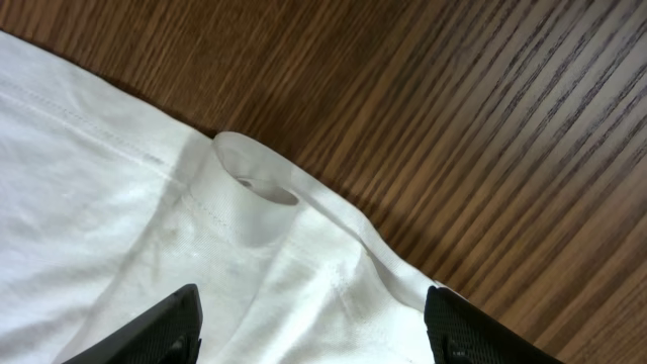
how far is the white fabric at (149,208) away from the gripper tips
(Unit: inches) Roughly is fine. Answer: 4
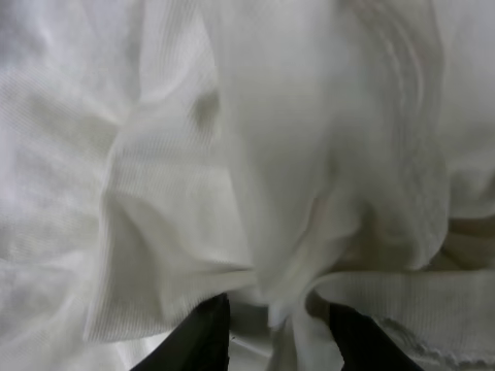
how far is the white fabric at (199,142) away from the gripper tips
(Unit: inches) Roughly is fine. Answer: 2
